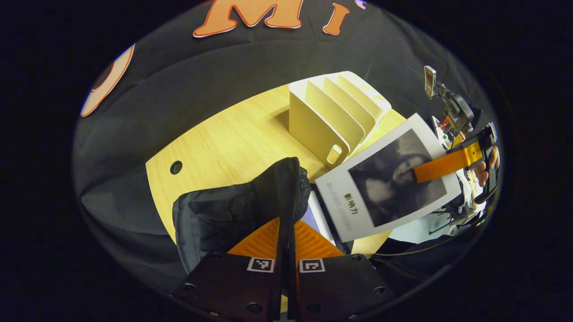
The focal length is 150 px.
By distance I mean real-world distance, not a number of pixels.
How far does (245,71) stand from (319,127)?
0.366m

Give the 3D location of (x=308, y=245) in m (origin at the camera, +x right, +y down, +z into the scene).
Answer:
(0.016, 0.065, 0.084)

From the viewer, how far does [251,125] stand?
509 mm

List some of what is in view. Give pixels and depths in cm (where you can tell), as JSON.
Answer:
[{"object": "book", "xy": [389, 179]}, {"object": "black schoolbag", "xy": [224, 214]}, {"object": "wooden table", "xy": [233, 134], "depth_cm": 48.8}, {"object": "cream bookshelf", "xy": [335, 116], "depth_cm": 37.4}]

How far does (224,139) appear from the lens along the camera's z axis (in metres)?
0.475

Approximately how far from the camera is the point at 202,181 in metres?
0.396

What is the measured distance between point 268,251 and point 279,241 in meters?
0.014

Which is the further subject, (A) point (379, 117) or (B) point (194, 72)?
(A) point (379, 117)

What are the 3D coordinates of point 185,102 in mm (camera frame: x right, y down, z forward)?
(-341, -235, 356)

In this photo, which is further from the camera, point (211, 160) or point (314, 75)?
point (314, 75)

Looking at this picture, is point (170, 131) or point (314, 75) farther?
point (314, 75)

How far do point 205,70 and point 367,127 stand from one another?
551mm

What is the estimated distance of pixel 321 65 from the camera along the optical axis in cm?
58.0

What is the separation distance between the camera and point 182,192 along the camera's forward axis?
0.372 meters

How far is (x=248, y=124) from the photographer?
0.512 metres

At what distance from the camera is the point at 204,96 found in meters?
0.399

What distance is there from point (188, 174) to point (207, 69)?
0.396 m

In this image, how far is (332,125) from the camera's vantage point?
1.345ft
